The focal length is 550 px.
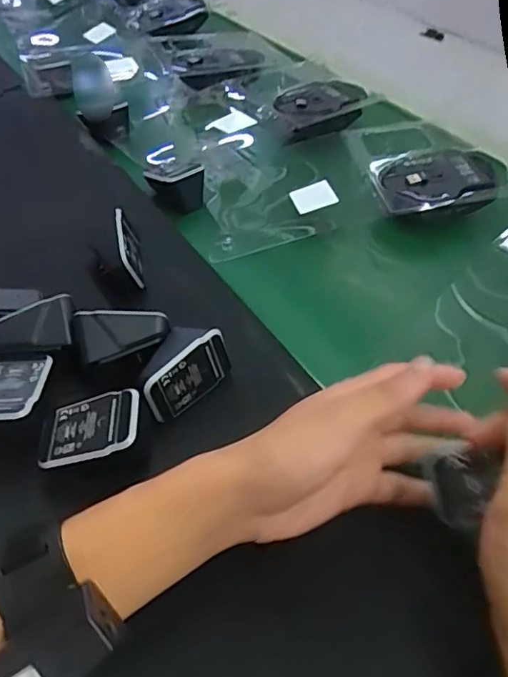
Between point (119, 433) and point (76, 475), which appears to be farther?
point (76, 475)

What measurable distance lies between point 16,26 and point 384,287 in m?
0.83

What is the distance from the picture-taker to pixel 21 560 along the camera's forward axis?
0.26 meters

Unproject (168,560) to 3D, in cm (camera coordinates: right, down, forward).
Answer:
(-4.3, 11.2, 27.4)

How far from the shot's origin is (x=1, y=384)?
367 mm

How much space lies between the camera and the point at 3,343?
39.3cm

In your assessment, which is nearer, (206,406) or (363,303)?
(206,406)

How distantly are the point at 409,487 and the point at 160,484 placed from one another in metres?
0.15

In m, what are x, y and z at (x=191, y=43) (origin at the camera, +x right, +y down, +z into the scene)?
(-0.084, -0.392, 0.726)

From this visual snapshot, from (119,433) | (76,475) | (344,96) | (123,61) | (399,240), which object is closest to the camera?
(119,433)

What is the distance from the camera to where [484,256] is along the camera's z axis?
47.7 cm

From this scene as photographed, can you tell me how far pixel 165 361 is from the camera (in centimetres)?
36.7

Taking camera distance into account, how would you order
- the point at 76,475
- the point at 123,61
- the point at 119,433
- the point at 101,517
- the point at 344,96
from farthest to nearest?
the point at 123,61 → the point at 344,96 → the point at 76,475 → the point at 119,433 → the point at 101,517

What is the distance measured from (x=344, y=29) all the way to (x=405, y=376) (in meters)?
1.08

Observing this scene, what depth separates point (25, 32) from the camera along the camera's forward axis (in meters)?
0.91

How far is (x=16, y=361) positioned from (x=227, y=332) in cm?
15.5

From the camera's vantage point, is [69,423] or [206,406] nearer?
[69,423]

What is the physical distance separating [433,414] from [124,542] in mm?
206

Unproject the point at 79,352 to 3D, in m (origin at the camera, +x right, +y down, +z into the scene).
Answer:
(-0.124, 0.010, 0.387)

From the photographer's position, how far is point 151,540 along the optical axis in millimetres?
271

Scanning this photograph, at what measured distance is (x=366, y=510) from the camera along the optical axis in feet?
1.08

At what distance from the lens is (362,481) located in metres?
0.33

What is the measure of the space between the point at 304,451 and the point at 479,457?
10.1cm
